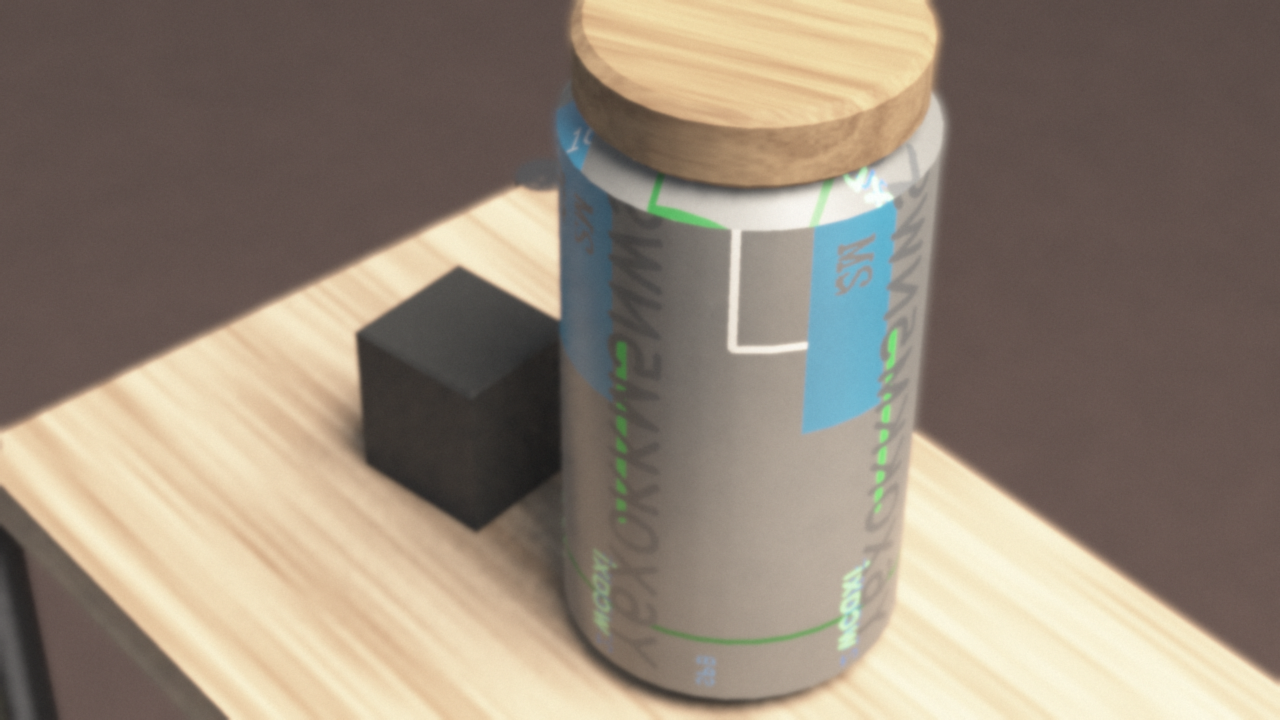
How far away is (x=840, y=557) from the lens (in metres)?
0.449

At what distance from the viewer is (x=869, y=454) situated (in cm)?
43.7

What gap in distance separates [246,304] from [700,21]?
2.094 metres

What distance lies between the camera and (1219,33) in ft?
9.422

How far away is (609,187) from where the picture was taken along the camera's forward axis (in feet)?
1.323

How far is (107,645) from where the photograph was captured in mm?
2093

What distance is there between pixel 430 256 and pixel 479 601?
0.117m

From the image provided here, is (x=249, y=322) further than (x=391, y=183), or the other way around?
(x=391, y=183)

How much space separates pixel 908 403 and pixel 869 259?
45 millimetres

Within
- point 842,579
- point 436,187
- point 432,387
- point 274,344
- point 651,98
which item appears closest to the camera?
point 651,98

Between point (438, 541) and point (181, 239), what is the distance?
6.861ft

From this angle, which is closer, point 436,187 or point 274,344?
point 274,344

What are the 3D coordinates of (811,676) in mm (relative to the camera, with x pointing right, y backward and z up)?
(32, -465, -60)

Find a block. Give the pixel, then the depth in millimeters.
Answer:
(462, 396), 485 millimeters

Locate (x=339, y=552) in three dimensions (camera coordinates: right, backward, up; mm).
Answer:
(-62, -503, -39)

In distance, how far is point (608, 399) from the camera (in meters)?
0.431

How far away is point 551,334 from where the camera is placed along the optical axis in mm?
499

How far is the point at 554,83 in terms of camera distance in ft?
9.121
